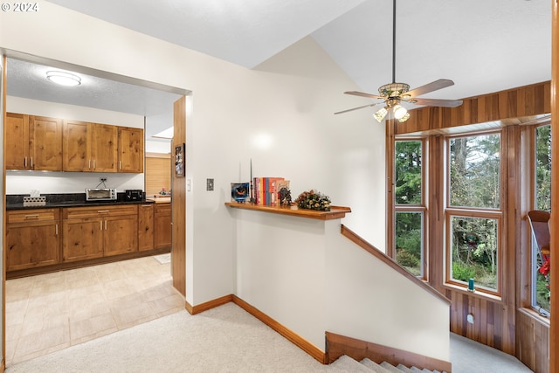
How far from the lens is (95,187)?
4.63 m

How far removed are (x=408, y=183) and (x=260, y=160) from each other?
3201 millimetres

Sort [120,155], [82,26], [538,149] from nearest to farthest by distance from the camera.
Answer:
[82,26] < [538,149] < [120,155]

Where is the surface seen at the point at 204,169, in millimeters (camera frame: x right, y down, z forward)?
(-774, -172, 2619)

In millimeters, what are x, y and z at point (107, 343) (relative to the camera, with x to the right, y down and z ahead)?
(-1404, 1286, 2068)

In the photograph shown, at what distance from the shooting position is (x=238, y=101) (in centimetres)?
288

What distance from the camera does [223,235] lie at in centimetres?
274

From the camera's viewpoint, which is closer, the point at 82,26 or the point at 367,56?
the point at 82,26

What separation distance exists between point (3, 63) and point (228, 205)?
2015 millimetres

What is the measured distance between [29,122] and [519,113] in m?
6.92

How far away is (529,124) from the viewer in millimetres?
3635

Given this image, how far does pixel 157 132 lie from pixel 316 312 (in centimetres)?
562

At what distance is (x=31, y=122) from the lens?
3805mm

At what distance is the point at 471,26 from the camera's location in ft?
9.12

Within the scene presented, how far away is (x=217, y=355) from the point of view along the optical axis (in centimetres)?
195

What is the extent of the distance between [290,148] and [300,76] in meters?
1.10

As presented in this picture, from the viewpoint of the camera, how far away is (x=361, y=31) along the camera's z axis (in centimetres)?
346

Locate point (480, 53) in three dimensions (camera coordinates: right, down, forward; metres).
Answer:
(2.44, -1.61, 3.06)

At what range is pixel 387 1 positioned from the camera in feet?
9.41

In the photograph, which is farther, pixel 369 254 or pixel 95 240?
pixel 95 240

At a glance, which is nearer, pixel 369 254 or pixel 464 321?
pixel 369 254

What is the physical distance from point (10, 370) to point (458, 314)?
17.9 feet

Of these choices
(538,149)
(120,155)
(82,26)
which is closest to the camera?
(82,26)
